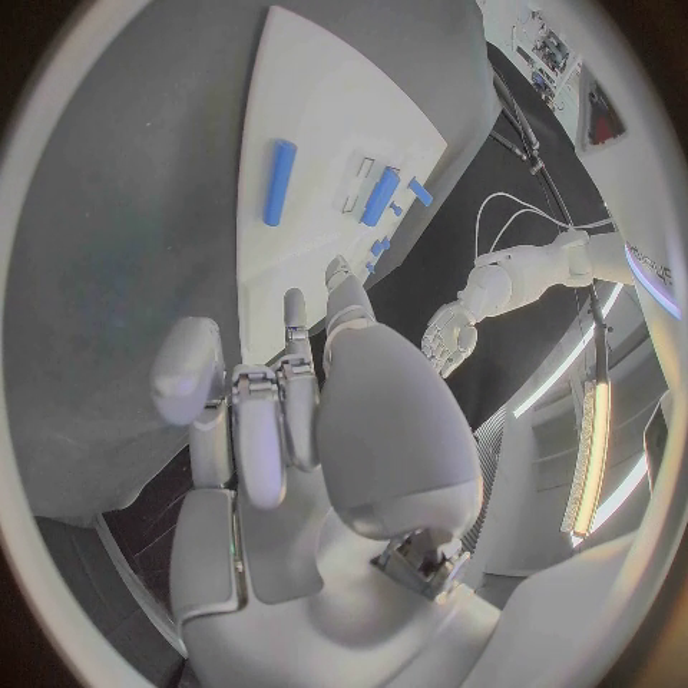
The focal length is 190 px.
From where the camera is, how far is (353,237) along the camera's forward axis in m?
0.274

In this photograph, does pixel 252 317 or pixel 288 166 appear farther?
pixel 252 317

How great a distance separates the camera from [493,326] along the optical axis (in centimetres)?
85.0

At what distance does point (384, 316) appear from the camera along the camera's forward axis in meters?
1.109

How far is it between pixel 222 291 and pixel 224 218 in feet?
0.205

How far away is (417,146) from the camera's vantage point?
0.202 m

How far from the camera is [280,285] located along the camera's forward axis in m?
0.226

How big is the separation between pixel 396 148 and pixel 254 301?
21.9 cm

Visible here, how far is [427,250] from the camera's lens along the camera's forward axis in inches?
30.77

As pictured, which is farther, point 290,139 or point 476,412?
point 476,412

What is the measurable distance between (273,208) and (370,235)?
0.762 feet

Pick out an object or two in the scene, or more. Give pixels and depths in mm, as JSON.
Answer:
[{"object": "block", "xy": [380, 197], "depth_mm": 188}, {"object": "board", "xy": [330, 131], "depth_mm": 112}, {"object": "bar", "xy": [280, 182], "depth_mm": 104}]

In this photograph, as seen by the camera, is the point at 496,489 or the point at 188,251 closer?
the point at 188,251

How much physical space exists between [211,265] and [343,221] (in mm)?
160

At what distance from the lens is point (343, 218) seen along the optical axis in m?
0.219

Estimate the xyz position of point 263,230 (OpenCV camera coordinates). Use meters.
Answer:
(-0.061, -0.075, 0.142)

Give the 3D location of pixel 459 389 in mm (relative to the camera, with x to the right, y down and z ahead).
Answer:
(798, 238, 1118)

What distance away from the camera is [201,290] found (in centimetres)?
13.4
